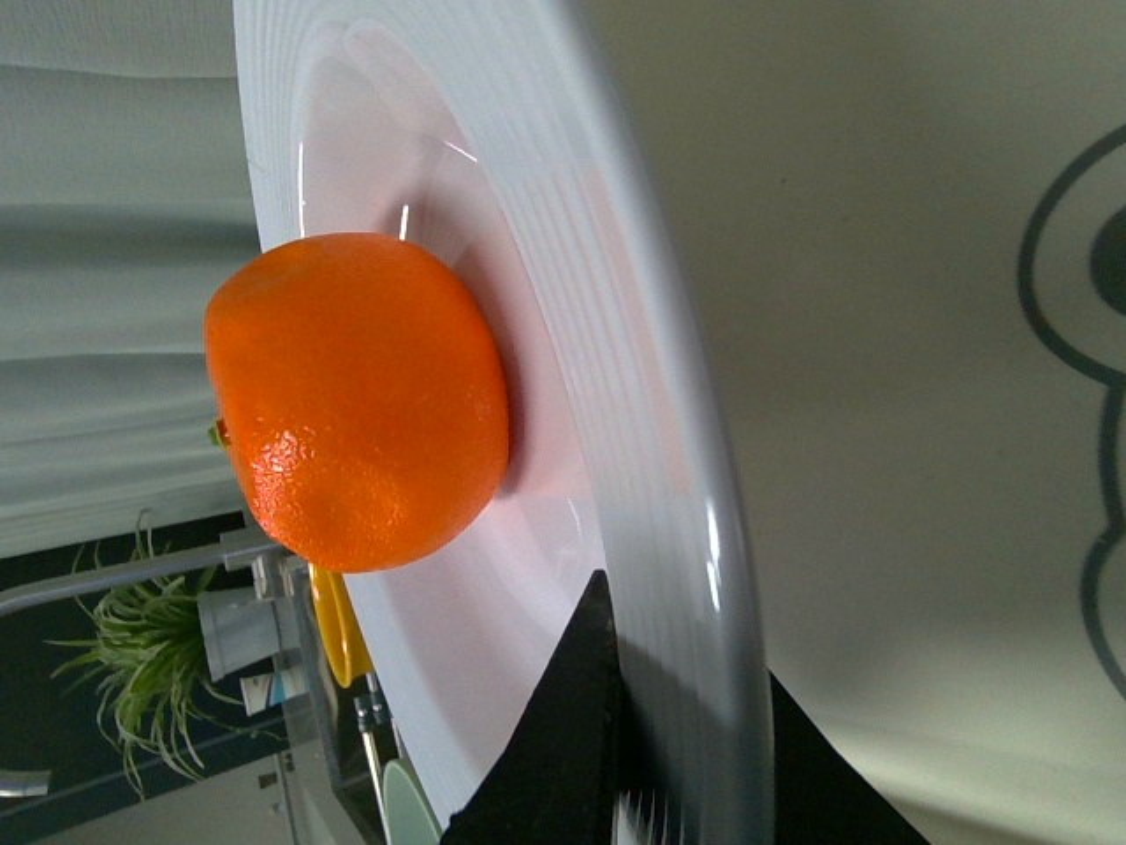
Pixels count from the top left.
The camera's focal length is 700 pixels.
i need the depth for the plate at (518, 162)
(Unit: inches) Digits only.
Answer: 2.6
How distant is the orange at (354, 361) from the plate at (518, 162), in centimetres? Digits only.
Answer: 7.5
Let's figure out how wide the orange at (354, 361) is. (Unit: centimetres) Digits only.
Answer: 5.6
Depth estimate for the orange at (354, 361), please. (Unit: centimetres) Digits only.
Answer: 13.0
